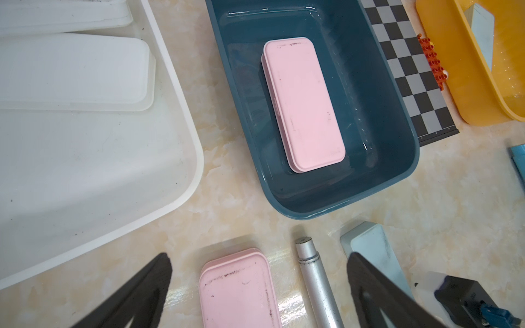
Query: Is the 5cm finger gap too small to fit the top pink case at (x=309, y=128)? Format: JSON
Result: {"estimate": true}
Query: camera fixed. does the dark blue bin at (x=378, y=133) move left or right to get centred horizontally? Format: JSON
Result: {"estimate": "left"}
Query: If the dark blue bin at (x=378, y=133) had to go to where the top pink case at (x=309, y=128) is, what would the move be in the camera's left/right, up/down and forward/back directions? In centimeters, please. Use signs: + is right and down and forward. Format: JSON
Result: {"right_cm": -13.1, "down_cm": -0.2, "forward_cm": -4.5}
